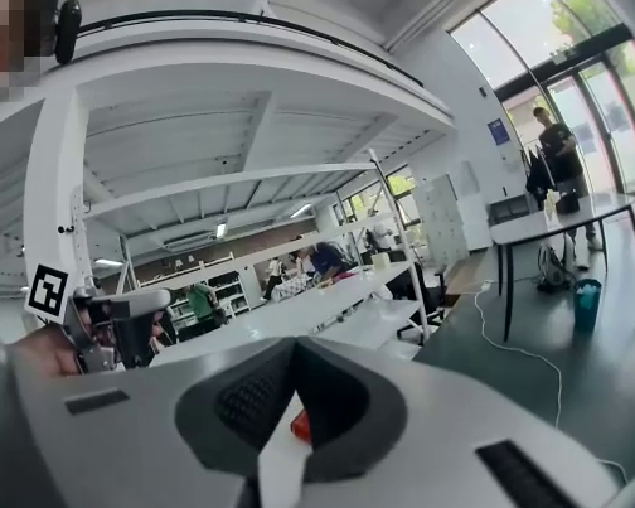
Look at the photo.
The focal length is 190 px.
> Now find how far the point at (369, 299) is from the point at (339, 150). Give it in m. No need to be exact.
2.67
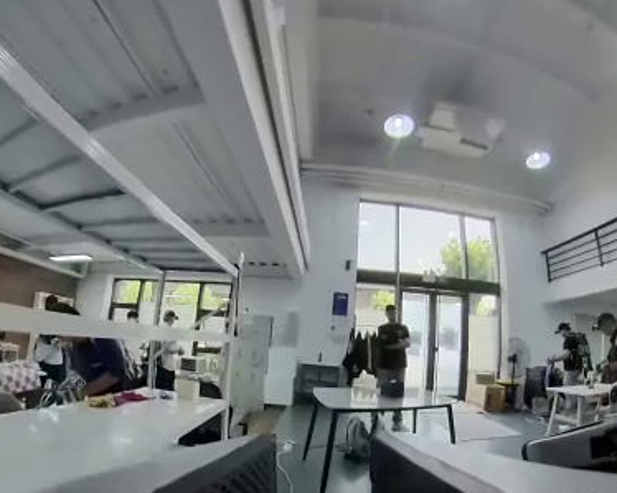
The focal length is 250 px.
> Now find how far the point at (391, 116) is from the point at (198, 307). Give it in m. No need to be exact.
5.42
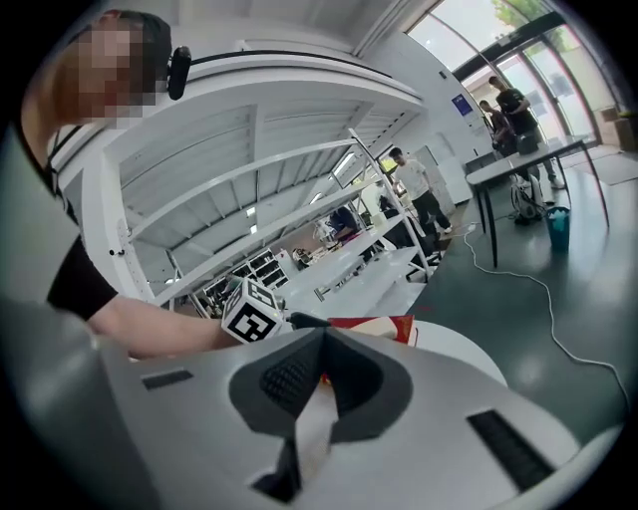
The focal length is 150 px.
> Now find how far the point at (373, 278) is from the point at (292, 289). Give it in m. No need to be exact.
0.74
